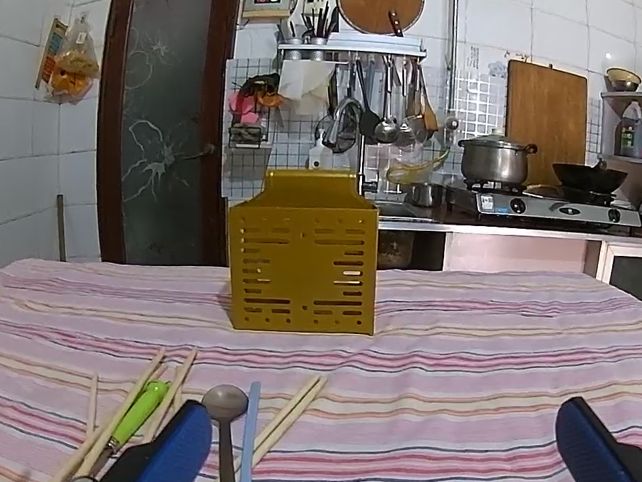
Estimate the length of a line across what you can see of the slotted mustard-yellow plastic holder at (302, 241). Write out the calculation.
Physical size ≈ 15.1 cm
Edges: (229, 248), (376, 253)
Size in pixels = √((376 - 229)² + (253 - 248)²) = 147 px
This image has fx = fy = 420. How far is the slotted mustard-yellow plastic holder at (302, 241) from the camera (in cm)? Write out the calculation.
Depth = focal length · physical size / size in pixels = 420 · 15.1 / 147 = 43.1 cm
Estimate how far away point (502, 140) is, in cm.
134.8
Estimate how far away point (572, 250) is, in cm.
136.2
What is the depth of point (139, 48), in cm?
143.5
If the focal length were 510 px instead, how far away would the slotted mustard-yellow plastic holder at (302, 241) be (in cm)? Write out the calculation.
Depth = focal length · physical size / size in pixels = 510 · 15.1 / 147 = 52.4 cm
